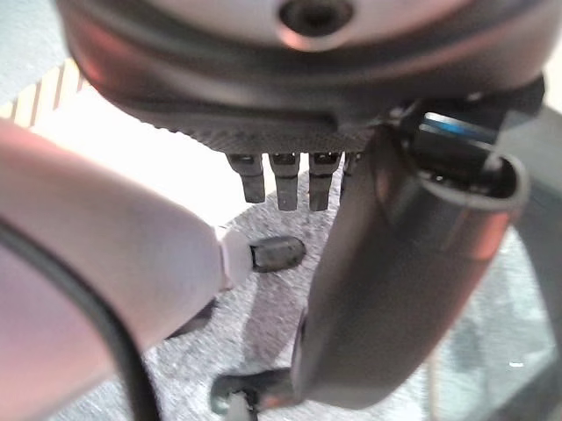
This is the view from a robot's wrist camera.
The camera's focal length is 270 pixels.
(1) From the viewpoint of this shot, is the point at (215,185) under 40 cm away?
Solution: no
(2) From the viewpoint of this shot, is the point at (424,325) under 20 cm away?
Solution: yes
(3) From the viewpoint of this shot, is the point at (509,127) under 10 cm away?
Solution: yes
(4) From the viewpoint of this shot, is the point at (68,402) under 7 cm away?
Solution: no
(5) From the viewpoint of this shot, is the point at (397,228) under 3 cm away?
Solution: no
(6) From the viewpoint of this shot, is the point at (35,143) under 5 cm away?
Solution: no
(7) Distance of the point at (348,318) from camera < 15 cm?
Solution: yes
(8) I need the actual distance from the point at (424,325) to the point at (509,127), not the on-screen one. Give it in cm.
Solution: 5.1 cm
